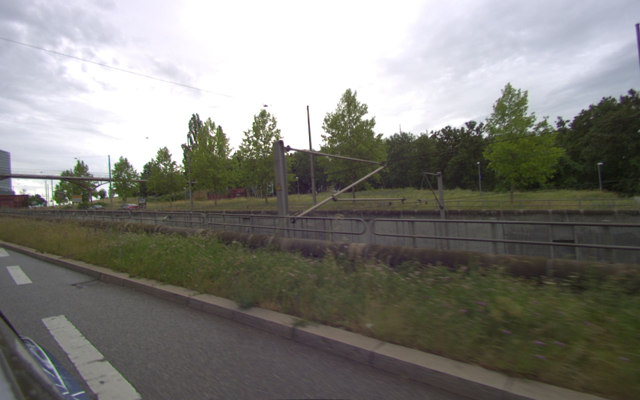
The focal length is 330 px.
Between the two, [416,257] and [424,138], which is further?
[424,138]

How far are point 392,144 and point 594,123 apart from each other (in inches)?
1325

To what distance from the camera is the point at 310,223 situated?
22153 millimetres

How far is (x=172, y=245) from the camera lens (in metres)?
8.67

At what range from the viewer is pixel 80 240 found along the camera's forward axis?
11118 mm

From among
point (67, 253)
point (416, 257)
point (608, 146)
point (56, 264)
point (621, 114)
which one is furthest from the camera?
point (608, 146)

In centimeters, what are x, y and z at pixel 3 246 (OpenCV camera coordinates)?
(-1237, 184, 1322)

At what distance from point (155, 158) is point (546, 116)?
60.5 meters

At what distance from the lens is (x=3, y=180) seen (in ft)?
228

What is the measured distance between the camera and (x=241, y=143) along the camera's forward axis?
46368 mm

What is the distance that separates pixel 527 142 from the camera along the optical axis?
25314 millimetres

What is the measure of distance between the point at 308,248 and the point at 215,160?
114 ft

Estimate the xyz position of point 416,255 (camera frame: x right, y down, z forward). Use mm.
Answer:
(5514, 3024, 18148)

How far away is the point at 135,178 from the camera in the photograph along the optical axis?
7484 cm

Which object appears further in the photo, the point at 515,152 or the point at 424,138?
the point at 424,138

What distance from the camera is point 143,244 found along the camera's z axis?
8.52 metres

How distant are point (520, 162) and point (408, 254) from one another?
51.1 feet

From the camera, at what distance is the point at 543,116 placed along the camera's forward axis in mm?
26391

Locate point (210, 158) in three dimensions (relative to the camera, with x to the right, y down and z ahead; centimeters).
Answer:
(-1603, -606, 5113)

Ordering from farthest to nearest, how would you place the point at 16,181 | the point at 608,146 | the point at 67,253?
the point at 16,181
the point at 608,146
the point at 67,253

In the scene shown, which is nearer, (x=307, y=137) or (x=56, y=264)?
(x=56, y=264)

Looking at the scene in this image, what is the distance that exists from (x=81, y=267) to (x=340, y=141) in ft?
92.7

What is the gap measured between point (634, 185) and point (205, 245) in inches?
1782
